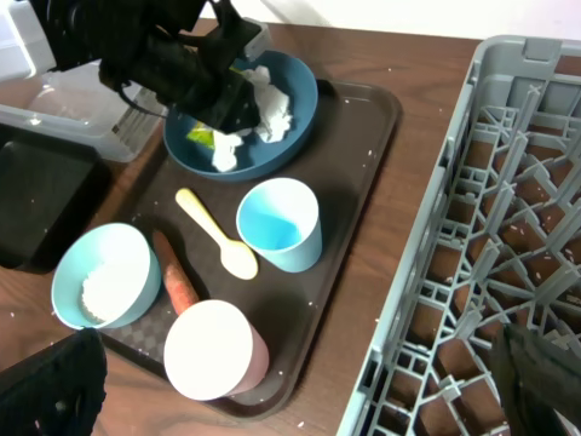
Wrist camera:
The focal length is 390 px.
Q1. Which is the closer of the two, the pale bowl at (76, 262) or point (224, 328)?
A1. Point (224, 328), it seems.

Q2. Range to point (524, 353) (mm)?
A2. Roughly 78 mm.

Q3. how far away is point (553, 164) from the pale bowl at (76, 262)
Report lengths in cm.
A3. Just about 52 cm.

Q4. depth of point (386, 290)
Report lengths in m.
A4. Roughly 0.39 m.

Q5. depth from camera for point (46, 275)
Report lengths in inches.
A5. The camera is 20 in from point (46, 275).

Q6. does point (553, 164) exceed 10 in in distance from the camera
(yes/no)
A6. Yes

